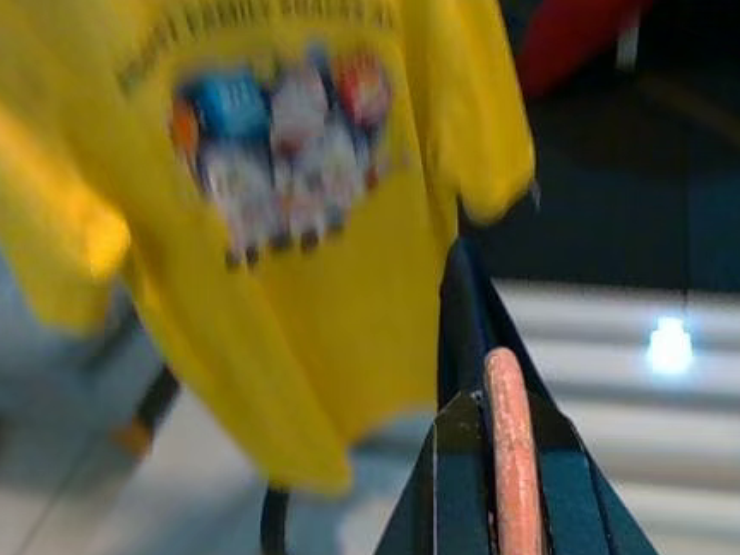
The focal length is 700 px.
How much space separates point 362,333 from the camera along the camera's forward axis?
67.4 centimetres

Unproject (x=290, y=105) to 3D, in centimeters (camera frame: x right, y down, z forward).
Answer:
(-5.6, -12.1, 50.3)

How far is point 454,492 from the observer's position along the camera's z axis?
75mm

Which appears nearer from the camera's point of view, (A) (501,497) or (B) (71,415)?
(A) (501,497)

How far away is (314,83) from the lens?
50.0cm

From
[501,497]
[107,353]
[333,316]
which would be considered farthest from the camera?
[107,353]

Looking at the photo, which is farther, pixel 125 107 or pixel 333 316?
pixel 333 316

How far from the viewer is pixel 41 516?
103.8cm

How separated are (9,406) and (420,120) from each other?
2.315ft

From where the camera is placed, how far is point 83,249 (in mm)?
476

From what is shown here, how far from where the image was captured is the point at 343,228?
58.6 centimetres

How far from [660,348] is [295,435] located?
23.69 inches

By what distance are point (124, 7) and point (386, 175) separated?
0.731 ft

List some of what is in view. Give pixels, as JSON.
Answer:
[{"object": "hanger", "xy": [511, 502]}]

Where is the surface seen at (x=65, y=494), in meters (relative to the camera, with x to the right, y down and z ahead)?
(-0.454, 0.326, 1.059)

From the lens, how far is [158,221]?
20.38 inches

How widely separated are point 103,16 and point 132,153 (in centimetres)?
8.9

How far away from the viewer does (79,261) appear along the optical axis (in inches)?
18.68
